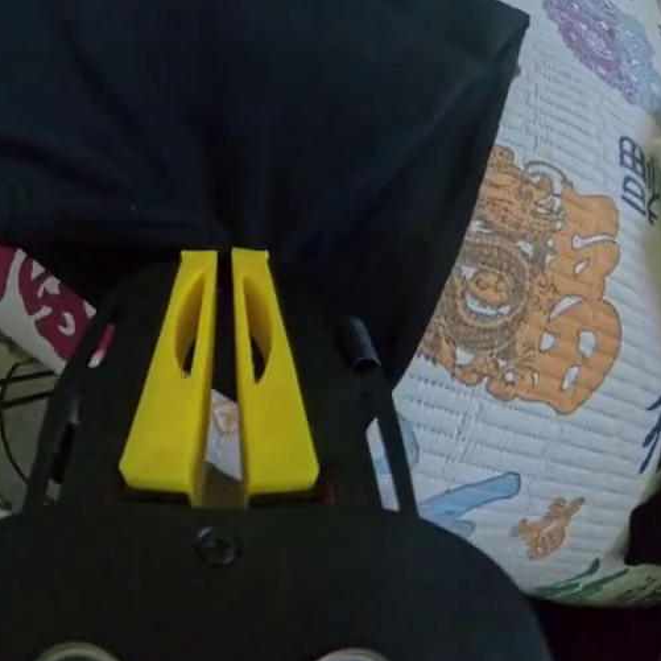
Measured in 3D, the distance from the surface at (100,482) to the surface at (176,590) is 1.0 inches.
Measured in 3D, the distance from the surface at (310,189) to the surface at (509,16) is 8.9 inches.
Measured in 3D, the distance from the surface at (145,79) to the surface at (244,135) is 3.6 inches.
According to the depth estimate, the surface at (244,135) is 7.7 inches from the camera.
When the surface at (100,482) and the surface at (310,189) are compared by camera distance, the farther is the surface at (310,189).
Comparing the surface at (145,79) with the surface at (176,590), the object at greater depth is the surface at (145,79).
